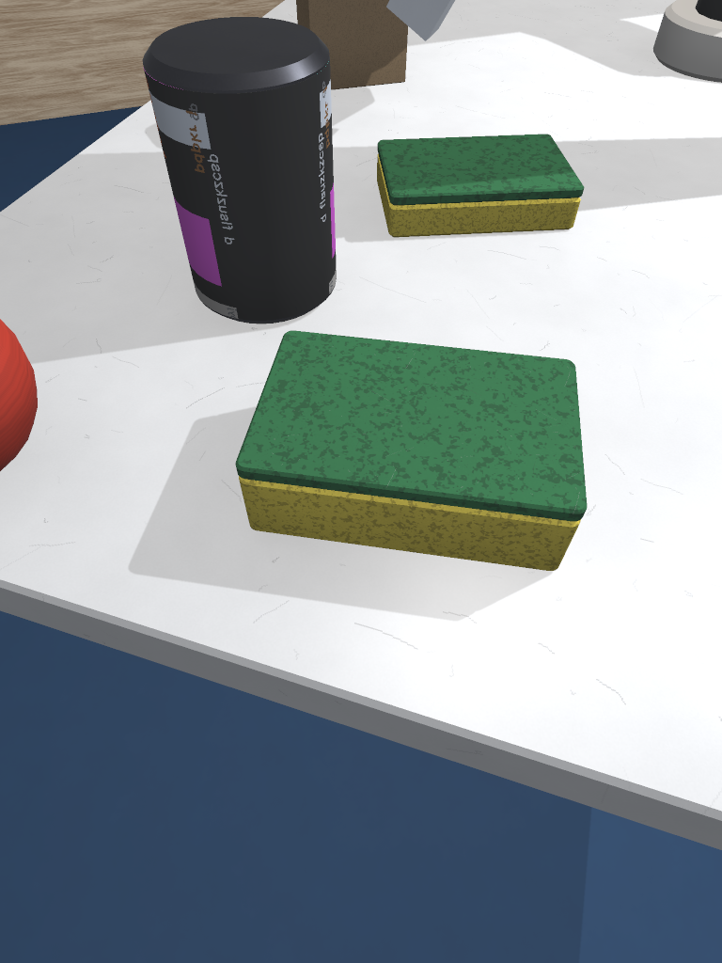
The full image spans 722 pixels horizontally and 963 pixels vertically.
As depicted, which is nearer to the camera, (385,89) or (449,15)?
(385,89)

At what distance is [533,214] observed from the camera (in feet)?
1.175

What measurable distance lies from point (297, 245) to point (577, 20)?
1.764 ft

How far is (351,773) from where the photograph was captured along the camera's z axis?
1030 millimetres

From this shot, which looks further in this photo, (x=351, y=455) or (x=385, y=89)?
(x=385, y=89)

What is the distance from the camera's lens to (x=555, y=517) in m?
0.198

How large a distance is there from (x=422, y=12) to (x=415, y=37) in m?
0.246

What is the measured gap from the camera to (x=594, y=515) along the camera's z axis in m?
0.239

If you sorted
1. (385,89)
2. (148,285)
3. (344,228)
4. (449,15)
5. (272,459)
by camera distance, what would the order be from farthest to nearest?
(449,15) → (385,89) → (344,228) → (148,285) → (272,459)

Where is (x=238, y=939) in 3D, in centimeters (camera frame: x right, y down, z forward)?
(-17.5, 65.3, 89.1)

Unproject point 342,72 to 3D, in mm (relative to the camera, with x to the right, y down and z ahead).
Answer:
(-14, -322, 493)

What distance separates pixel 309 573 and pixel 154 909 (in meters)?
0.952

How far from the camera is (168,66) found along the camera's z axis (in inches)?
9.11

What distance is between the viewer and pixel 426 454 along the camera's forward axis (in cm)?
20.9

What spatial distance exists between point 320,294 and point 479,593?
0.568 ft

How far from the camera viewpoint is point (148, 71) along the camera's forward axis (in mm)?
238

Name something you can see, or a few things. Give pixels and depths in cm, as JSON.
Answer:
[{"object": "sponge", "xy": [476, 185], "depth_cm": 35.0}]

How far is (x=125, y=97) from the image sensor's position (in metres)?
2.680
